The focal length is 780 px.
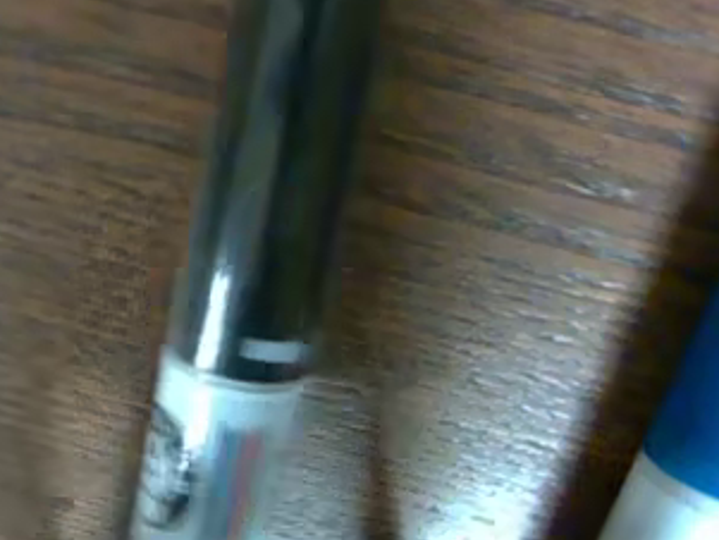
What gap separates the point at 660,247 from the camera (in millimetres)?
91

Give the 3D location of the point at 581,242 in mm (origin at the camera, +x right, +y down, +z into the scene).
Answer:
(23, -3, 90)

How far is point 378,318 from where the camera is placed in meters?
0.089

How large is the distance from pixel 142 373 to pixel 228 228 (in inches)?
1.01

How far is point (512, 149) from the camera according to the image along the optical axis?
86 millimetres

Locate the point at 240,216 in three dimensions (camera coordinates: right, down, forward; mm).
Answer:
(-11, -5, 73)

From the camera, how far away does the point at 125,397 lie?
0.089m

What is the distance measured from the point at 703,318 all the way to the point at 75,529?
7.6 cm

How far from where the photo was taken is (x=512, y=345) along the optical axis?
3.63 inches

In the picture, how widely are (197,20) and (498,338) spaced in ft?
0.157

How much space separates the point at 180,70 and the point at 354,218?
2.4 centimetres

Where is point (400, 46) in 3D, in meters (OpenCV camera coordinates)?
(0.004, -0.022, 0.082)

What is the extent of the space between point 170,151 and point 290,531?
0.161ft

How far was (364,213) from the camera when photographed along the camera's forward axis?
0.086m

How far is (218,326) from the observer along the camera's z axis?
7.5 cm

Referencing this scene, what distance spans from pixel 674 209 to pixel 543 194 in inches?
0.55

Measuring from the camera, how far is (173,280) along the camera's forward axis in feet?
0.281

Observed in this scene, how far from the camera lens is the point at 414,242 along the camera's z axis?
0.088 metres
